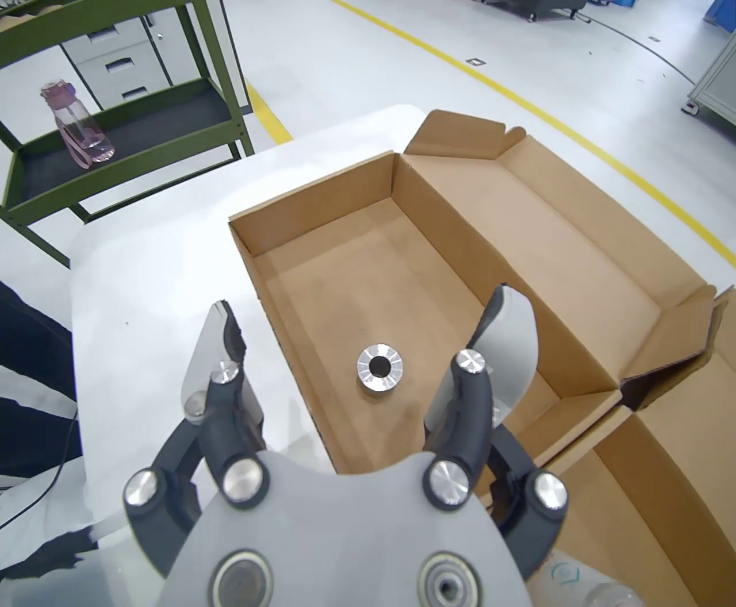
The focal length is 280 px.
Taking depth into account, the spot at pixel (392,463) and the metal bushing located at (378,368) are 84 mm apart.
Measured from the camera, the spot at pixel (560,124) sits behind the metal bushing located at (378,368) by 1235 mm.
The z-distance from the camera to the spot at pixel (90,224) is 395 mm.
Along the camera's viewing axis, the spot at pixel (426,139) is 322 mm out.
The image puts the spot at pixel (621,352) at a depth of 208 mm.
A straight line from the spot at pixel (560,124) to the spot at pixel (323,324) would be 1962 mm long.
